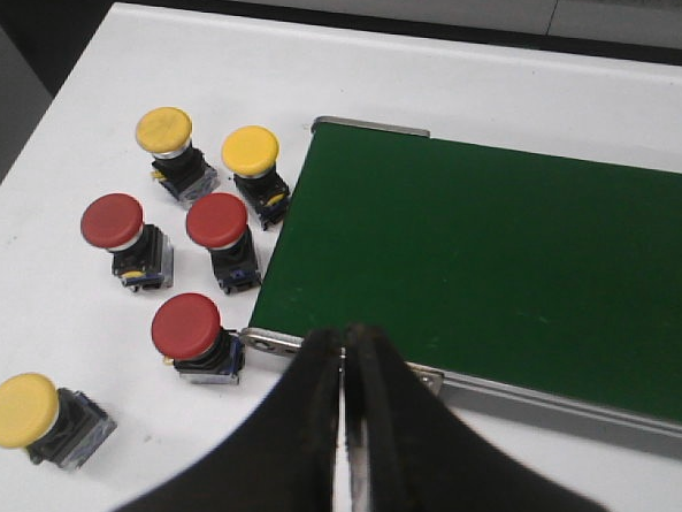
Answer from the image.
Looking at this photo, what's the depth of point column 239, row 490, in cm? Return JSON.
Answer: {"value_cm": 6.2}
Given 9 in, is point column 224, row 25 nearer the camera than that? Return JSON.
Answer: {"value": false}
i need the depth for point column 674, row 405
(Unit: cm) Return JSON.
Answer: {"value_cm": 28.4}
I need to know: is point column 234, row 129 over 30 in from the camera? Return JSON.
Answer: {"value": false}
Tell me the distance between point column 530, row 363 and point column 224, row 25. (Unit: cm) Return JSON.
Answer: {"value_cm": 41.2}
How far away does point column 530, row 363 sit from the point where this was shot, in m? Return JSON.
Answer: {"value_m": 0.298}
